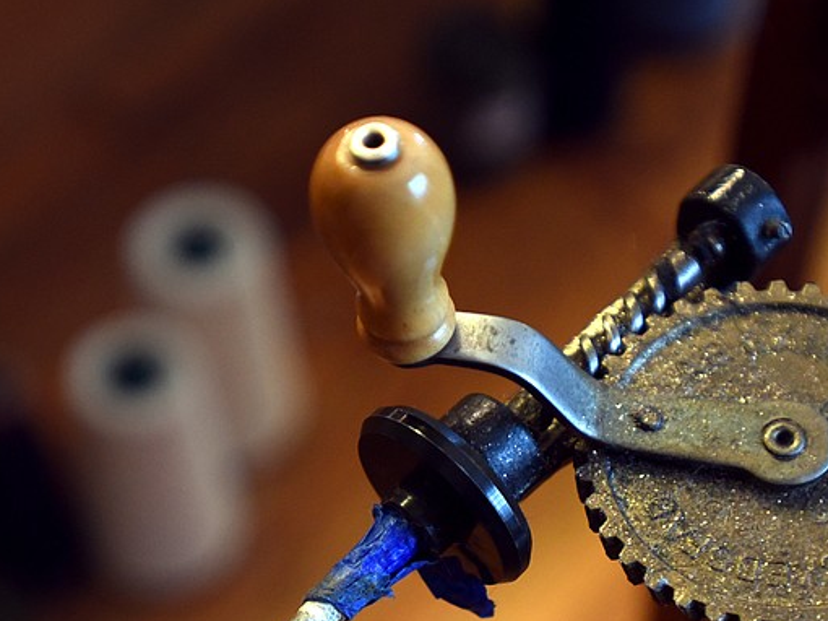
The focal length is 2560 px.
depth from camera for the brass gear wheel at <822, 519>
No need to be exact. Answer: 0.55 m
please estimate depth for the metal screw thread at <648, 298>
No need to be exact. Answer: 0.57 m
Distance of the thread spool at <228, 304> from camera < 0.4 m? (yes/no) Answer: no
What's the range from the camera to the surface at <810, 361>? No need to be exact. Answer: 0.57 m
